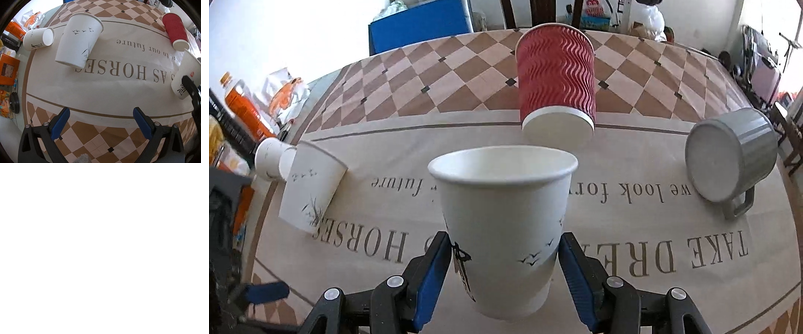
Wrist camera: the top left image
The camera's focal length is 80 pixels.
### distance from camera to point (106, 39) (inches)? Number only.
5.9

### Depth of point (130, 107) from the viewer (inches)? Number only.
5.2

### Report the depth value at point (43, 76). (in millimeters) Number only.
154

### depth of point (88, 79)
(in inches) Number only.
5.6

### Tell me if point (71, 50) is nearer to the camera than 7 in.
Yes.

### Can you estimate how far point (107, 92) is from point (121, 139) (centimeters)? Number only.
10.4

